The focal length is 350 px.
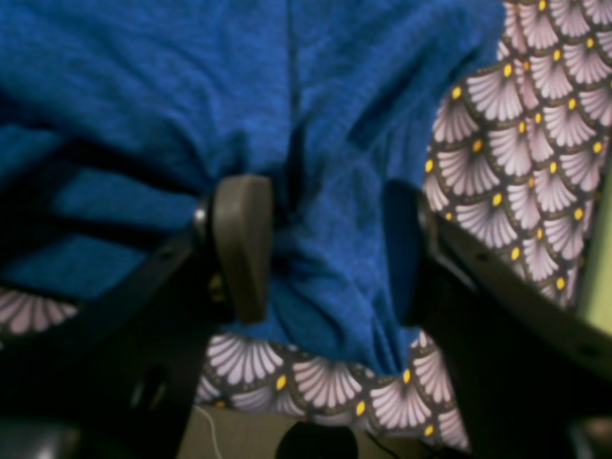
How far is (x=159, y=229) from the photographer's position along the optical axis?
12.9cm

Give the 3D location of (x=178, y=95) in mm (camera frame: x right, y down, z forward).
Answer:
(-45, -48, 127)

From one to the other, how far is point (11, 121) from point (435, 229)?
5.50 inches

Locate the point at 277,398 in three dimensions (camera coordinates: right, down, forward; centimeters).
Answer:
(-1.2, 7.2, 15.0)

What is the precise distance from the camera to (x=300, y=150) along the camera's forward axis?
0.442 feet

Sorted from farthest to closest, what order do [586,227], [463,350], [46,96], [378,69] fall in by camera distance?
[586,227]
[378,69]
[46,96]
[463,350]

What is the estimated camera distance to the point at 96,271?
0.129m

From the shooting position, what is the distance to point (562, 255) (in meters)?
0.186

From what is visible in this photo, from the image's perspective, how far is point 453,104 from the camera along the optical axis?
0.570 feet

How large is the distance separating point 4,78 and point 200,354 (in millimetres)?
106

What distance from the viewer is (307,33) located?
144 mm

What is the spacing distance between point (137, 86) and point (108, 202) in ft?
0.136

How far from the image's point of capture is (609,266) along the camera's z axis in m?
0.191

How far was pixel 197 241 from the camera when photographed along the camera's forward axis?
8.3 centimetres

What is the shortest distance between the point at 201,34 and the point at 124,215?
0.075 meters

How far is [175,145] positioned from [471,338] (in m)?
0.110

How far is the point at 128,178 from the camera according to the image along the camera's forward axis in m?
0.128

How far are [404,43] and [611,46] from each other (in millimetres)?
157

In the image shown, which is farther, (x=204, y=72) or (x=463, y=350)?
(x=204, y=72)

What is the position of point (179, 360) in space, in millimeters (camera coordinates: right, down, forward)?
(-28, 29, 80)

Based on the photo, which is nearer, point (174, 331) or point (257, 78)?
point (174, 331)

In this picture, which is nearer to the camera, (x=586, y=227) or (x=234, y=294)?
(x=234, y=294)

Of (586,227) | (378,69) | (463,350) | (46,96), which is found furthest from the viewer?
(586,227)
